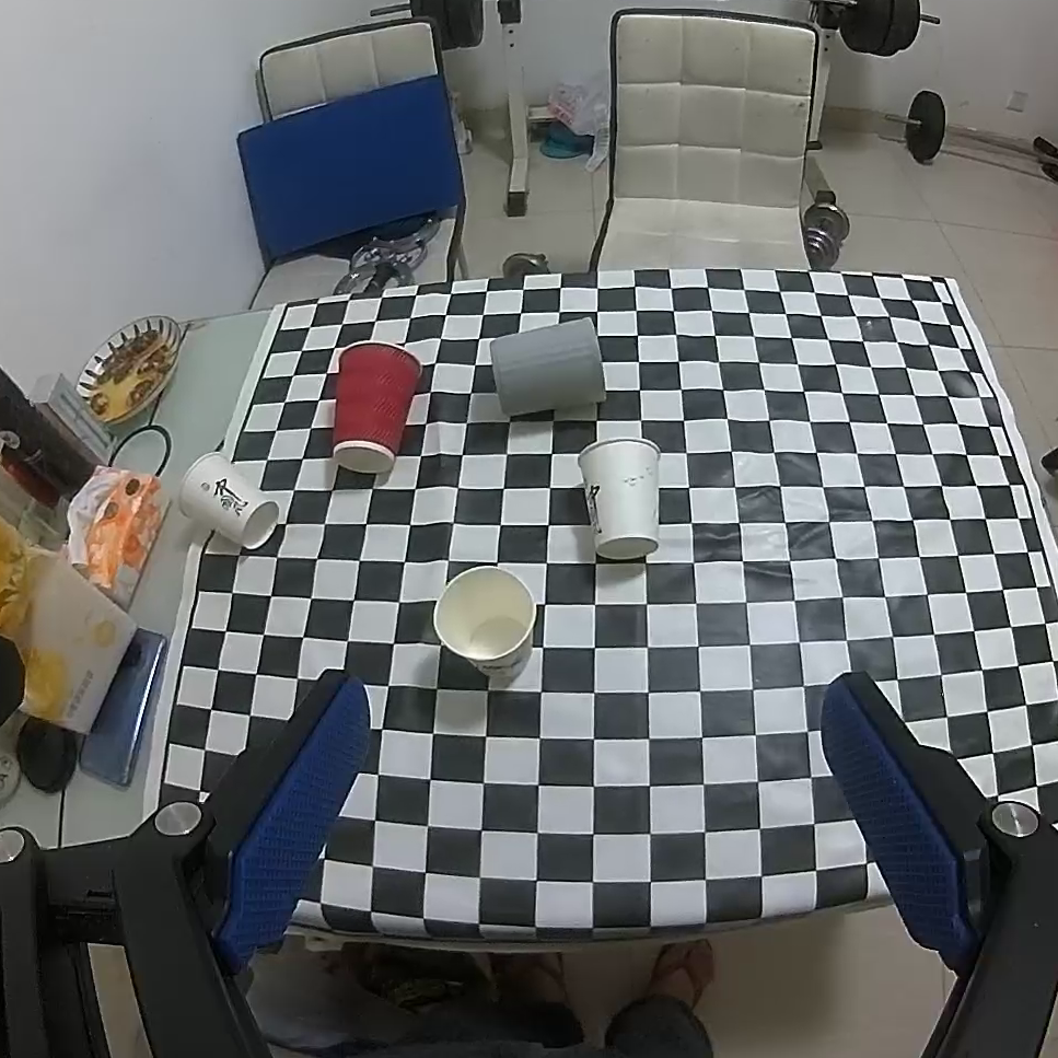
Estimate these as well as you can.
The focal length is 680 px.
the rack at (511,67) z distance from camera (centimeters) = 193
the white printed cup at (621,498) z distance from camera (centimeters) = 59
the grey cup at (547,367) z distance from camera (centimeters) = 65
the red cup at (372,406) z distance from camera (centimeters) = 64
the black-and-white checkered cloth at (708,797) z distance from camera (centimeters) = 52
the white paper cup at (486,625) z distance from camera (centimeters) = 51
